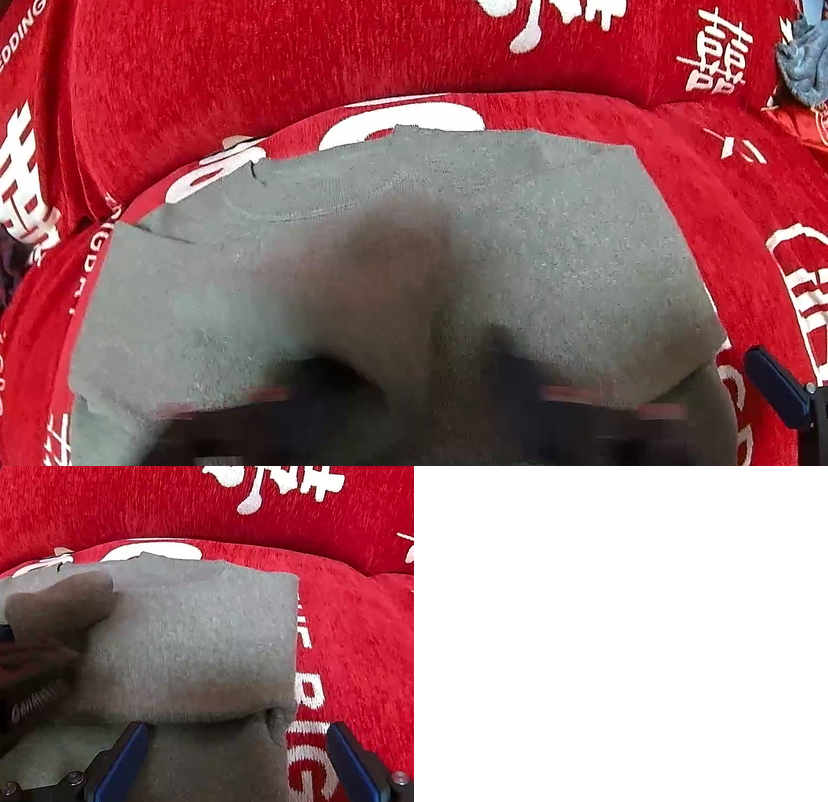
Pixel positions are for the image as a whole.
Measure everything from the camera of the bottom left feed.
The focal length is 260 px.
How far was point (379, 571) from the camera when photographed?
1.195 ft

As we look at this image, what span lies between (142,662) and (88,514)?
29.0cm

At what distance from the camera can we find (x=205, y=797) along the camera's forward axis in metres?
0.095

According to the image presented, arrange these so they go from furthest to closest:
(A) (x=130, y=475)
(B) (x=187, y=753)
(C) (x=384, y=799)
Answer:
1. (A) (x=130, y=475)
2. (B) (x=187, y=753)
3. (C) (x=384, y=799)

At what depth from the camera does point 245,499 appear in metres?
0.301

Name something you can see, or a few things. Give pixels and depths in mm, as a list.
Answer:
- grey garment [196,639]: 167 mm

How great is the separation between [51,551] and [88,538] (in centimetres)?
9.0

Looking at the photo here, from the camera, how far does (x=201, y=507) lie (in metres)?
0.313

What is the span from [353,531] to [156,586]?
0.296 meters

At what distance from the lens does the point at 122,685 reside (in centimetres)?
13.8

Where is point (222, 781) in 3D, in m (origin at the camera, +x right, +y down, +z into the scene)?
(0.006, 0.065, 0.100)

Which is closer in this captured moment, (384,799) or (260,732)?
(384,799)

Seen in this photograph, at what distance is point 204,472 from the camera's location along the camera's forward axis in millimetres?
281

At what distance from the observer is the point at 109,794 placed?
0.225 feet

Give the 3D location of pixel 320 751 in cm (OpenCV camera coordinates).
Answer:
(5.9, 6.1, 11.5)

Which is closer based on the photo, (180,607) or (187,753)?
(187,753)

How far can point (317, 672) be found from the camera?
159mm

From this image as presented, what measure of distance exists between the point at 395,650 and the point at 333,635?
66 millimetres
